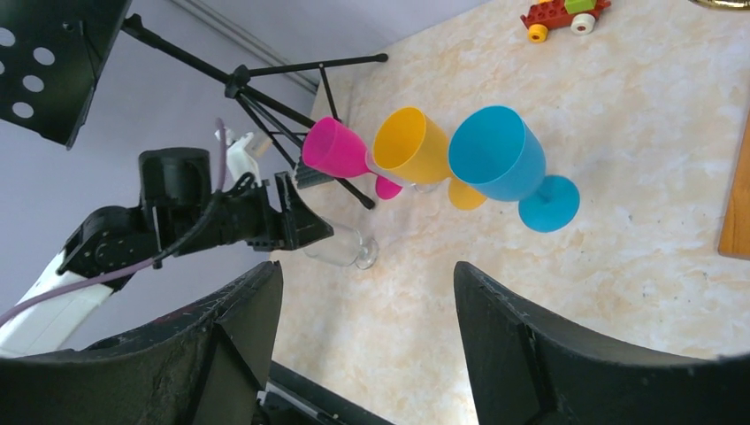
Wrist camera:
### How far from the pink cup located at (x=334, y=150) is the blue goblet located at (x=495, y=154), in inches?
My estimate is 9.6 inches.

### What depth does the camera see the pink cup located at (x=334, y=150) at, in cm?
Close to 56.1 centimetres.

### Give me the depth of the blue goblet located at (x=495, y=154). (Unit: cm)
41.2 centimetres from the camera.

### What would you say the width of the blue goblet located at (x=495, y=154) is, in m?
Approximately 0.066 metres.

